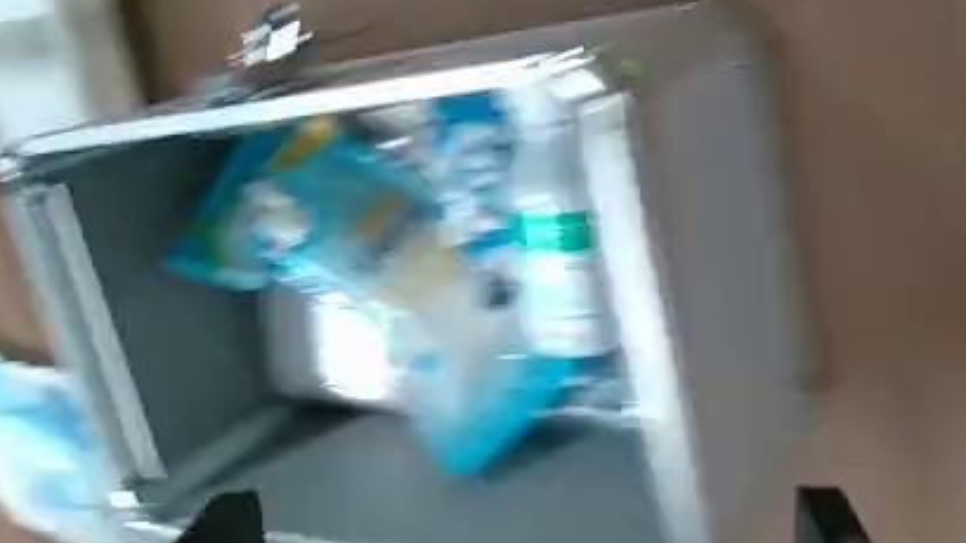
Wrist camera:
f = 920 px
1. What forward advance puts the fingertips level with the disinfectant near (558, 265)?
About 15.0 cm
